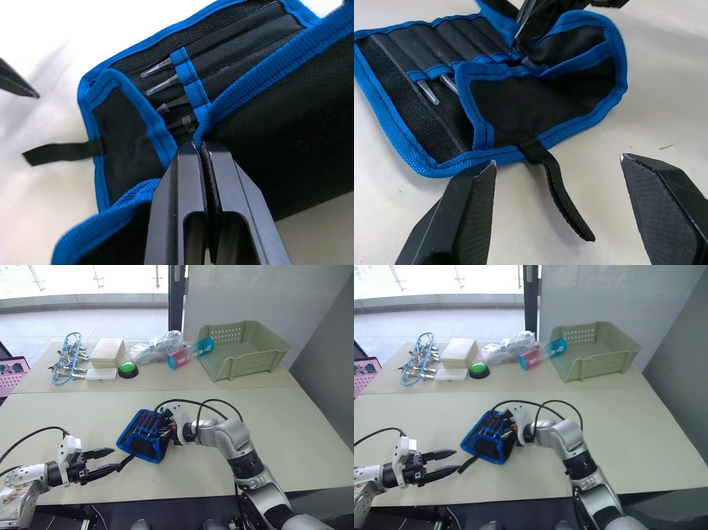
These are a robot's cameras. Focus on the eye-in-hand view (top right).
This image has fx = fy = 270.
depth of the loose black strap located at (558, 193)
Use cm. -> Maybe 12.8 centimeters.
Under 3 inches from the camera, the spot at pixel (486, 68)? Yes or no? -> No.
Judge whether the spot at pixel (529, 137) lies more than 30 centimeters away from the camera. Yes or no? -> No.
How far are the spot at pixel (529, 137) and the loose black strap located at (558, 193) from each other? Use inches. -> They're about 1.6 inches apart.
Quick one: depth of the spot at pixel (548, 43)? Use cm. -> 19.2 centimeters from the camera.
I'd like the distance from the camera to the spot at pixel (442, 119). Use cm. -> It's roughly 15.0 centimeters from the lens.
